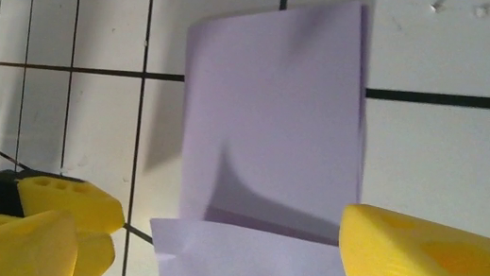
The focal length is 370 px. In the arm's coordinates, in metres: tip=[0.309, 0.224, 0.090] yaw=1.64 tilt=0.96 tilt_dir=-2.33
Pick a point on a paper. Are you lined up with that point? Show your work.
Paper: pixel (276, 93)
Where the gripper would land if it went straight down: (340, 199)
Gap right in the picture ≈ -0.025 m
Gap up in the picture ≈ 0.047 m
Picture right, in the arm's axes = (cos(yaw), sin(yaw)) = (cos(1.64), sin(1.64)) = (-0.069, 0.998)
Picture up, in the arm's axes = (-sin(yaw), cos(yaw)) = (-0.998, -0.069)
Move = gap right · picture right + gap up · picture up = -0.025 · (-0.069, 0.998) + 0.047 · (-0.998, -0.069) = (-0.045, -0.028) m
New position = tip + move = (0.309, 0.224) + (-0.045, -0.028) = (0.264, 0.196) m
Distance to move = √((-0.045)² + (-0.028)²) = 0.053 m
Lined up (within 0.02 m)? 0.053 ≥ 0.02, so no
